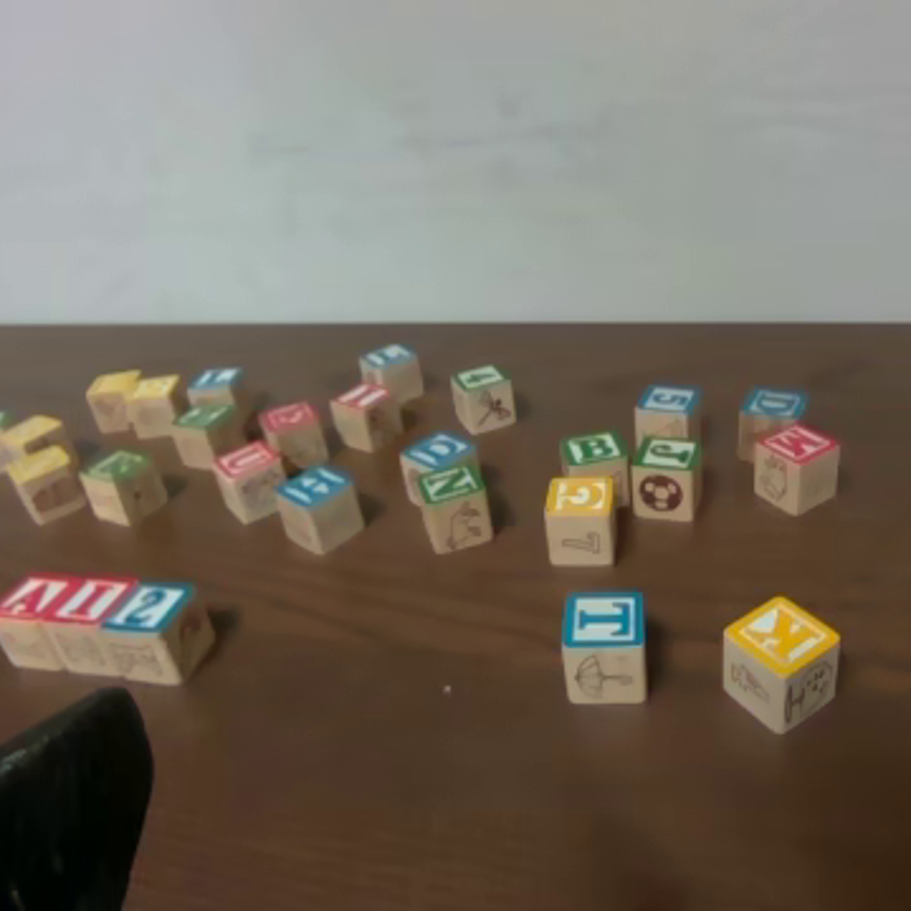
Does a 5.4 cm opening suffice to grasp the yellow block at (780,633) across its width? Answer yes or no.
yes
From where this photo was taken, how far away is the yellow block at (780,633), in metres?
0.295 m
